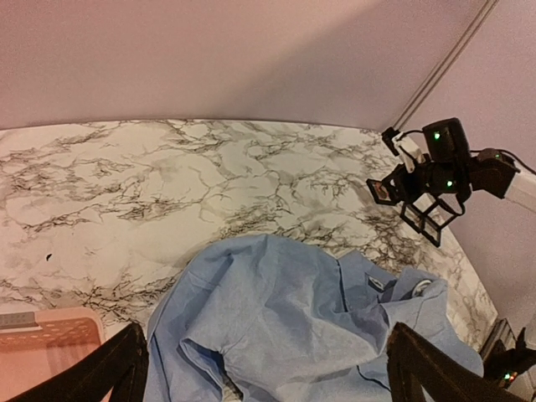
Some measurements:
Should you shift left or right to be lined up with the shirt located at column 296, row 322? right
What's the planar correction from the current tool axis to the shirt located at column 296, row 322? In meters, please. 0.037 to the right; 0.183 down
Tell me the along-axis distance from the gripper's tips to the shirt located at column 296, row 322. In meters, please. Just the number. 0.166
